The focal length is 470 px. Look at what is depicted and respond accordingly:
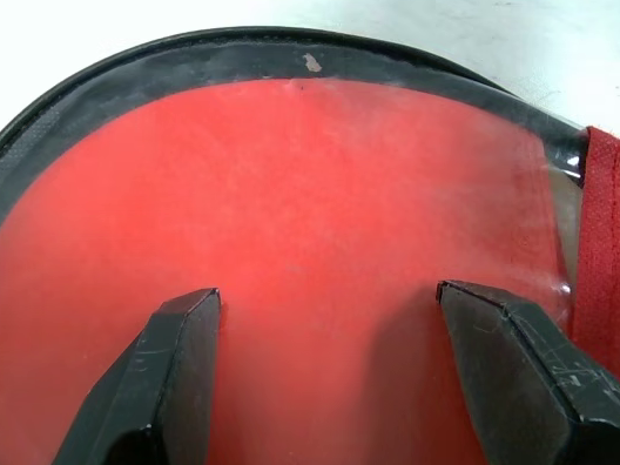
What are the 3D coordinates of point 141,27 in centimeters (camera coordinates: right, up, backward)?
(-6.1, 7.4, -16.4)

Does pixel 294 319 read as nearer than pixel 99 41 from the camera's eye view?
Yes

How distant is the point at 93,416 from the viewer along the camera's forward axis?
0.197ft

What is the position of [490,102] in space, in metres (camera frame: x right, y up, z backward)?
(0.054, 0.039, -0.142)

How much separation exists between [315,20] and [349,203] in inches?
3.60

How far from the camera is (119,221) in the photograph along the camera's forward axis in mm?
112

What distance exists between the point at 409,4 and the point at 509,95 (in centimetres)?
6.8

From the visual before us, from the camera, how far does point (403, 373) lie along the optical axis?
10.1 centimetres

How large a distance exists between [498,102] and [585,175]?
0.033m

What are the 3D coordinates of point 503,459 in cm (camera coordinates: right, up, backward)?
(3.1, -3.7, -7.5)

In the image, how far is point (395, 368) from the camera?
101mm

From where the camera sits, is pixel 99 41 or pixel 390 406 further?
pixel 99 41

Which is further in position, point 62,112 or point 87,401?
point 62,112

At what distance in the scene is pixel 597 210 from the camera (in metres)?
0.122

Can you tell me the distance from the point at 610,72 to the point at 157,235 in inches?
6.71

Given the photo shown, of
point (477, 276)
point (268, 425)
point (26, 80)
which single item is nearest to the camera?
point (268, 425)

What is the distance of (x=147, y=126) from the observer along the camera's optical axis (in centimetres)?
12.8

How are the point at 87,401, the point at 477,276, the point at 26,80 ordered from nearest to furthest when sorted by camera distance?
1. the point at 87,401
2. the point at 477,276
3. the point at 26,80

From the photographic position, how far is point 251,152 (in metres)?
0.128

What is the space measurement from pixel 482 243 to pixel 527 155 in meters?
0.034

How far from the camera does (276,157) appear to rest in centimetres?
12.7

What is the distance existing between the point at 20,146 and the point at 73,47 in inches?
2.30

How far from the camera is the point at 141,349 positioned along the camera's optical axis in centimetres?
7.1
